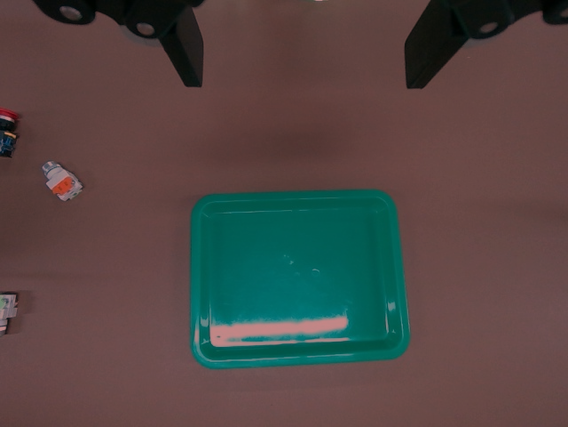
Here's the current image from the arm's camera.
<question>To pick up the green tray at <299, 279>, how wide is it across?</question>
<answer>13.1 inches</answer>
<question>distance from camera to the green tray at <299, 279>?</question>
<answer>22.0 inches</answer>
